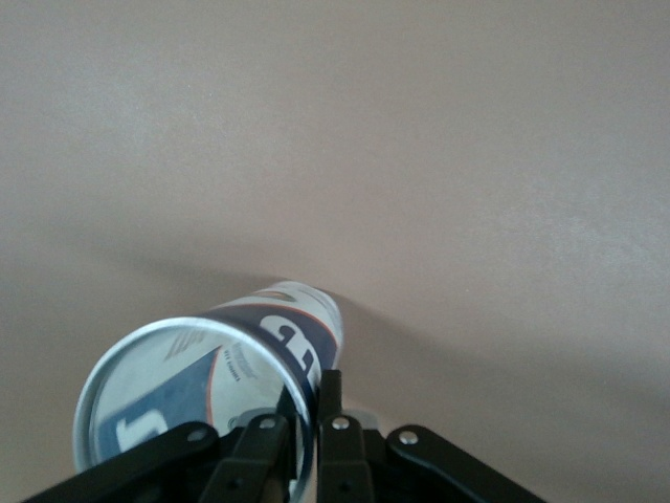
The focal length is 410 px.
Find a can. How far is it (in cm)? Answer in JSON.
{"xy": [224, 366], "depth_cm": 20.2}
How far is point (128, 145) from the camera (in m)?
0.345
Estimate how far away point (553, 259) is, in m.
0.312
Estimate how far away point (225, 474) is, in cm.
9.1
